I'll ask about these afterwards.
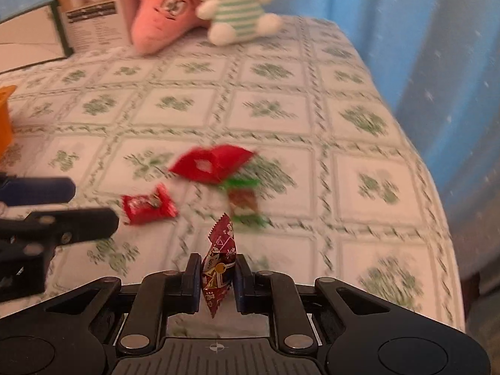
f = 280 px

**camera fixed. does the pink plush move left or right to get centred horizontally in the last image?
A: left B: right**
B

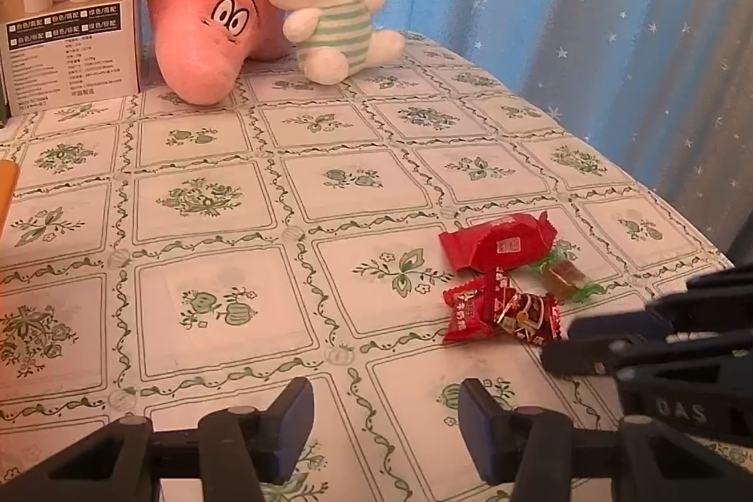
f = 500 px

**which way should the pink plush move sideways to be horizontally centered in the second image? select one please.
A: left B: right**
B

